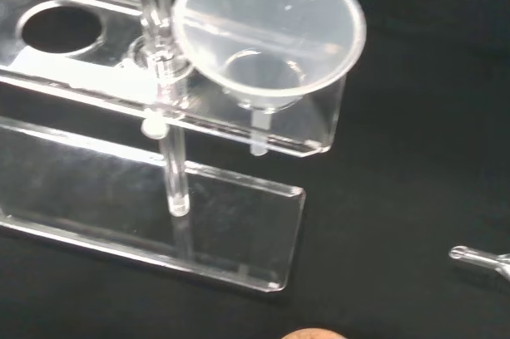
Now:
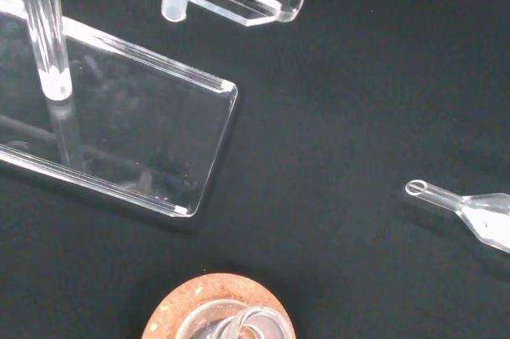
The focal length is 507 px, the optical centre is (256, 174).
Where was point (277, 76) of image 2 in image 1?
[333, 178]
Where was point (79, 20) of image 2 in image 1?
[188, 159]
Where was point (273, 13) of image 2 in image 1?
[316, 148]
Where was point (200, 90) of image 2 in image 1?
[277, 196]
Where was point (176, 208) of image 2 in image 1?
[270, 284]
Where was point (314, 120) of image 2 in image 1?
[366, 207]
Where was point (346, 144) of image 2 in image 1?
[395, 223]
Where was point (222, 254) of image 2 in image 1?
[308, 317]
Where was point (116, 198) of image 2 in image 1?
[225, 281]
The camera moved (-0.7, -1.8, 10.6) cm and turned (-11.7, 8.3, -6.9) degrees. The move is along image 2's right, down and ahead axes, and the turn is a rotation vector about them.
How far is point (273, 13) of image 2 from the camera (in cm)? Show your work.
In image 1: (316, 148)
Lens distortion: small
Without the rotation = (316, 148) rotated by (11.7, -8.3, 6.9) degrees = (252, 45)
Shift in y = 45 - 13 = 32 px
Pixels from centre = 45 - 174 = -129 px
Depth = (focal length · move down - pixels from centre · move ahead) / shift = (507 · (-1.8) - (-129) · 10.6) / 32 = (-912.6 - (-1367.4)) / 32 = 454.8 / 32 = 14.2 cm
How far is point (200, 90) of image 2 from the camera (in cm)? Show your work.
In image 1: (277, 196)
Lens distortion: small
Without the rotation = (277, 196) rotated by (11.7, -8.3, 6.9) degrees = (207, 90)
Shift in x = 207 - 200 = 7 px, too small to triangulate
Estimated depth ≈ 32.5 cm
